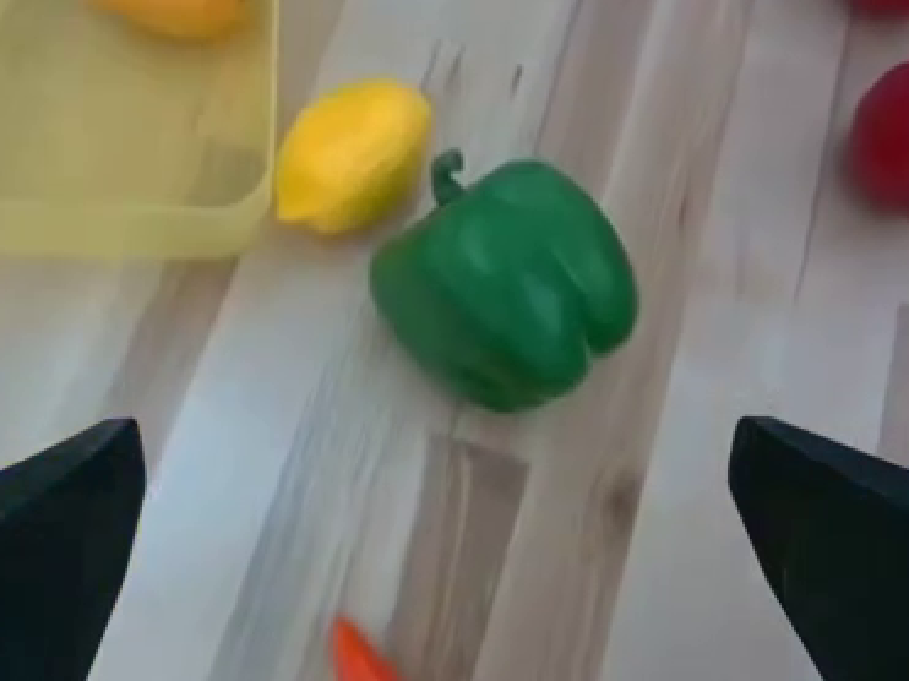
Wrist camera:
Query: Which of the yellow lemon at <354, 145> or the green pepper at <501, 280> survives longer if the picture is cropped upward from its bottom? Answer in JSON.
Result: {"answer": "the yellow lemon"}
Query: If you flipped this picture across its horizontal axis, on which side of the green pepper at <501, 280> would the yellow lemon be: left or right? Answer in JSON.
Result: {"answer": "left"}
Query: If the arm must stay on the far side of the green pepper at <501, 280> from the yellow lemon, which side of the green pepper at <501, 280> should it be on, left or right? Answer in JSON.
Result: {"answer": "right"}
